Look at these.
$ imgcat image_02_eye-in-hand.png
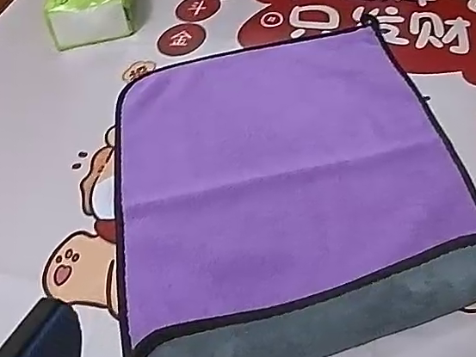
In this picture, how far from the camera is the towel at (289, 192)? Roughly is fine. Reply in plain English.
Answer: In this image, the depth of the towel at (289, 192) is roughly 429 millimeters.
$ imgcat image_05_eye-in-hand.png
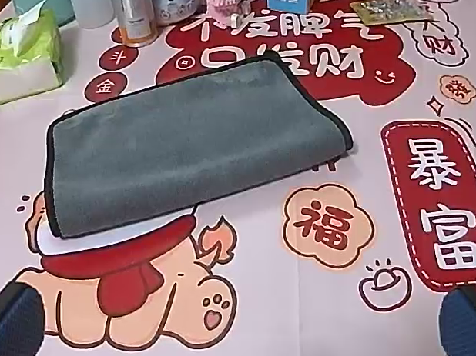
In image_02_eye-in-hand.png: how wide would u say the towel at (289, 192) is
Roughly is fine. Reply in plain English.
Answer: The real-world width of the towel at (289, 192) is close to 296 millimeters.
